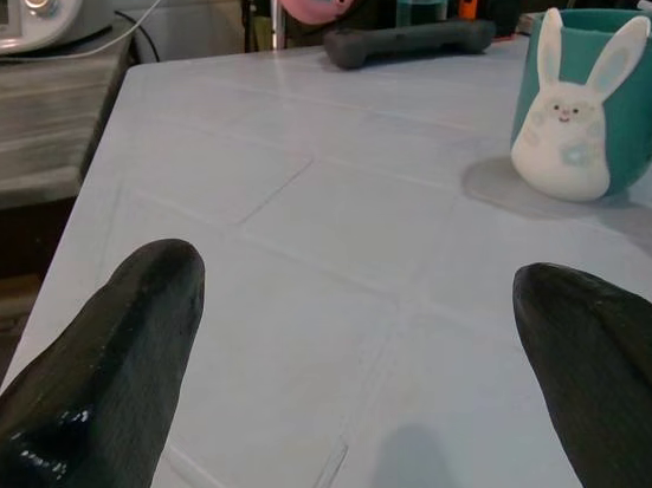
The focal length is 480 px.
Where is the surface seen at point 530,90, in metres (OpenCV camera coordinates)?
(0.113, -0.085, 0.263)

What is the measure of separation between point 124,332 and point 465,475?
0.395ft

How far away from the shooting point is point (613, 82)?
224 millimetres

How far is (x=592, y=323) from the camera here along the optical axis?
0.244 feet

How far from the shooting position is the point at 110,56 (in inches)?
25.64

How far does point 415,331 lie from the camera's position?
0.646 feet

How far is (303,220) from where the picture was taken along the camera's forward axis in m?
0.275

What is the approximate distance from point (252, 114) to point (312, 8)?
0.737 ft

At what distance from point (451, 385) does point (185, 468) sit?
94mm

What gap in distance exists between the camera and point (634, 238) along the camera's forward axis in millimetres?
247

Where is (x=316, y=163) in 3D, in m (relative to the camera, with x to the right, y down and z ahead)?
(-0.007, -0.057, 0.338)

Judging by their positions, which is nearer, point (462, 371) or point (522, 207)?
point (462, 371)

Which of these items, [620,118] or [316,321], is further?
[620,118]

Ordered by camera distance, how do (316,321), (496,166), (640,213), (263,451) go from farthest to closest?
(496,166), (640,213), (316,321), (263,451)

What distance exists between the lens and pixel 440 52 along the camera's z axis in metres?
0.588

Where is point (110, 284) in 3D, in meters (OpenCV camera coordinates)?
(-0.036, 0.007, 0.080)

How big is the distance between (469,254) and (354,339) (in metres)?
0.083

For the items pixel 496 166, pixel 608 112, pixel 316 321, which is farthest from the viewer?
pixel 496 166

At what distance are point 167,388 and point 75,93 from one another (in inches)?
20.86

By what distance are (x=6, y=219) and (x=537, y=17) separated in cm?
37.3

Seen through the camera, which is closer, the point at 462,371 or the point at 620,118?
the point at 462,371

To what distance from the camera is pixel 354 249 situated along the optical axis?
248mm

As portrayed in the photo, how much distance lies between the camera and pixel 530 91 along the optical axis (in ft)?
0.862
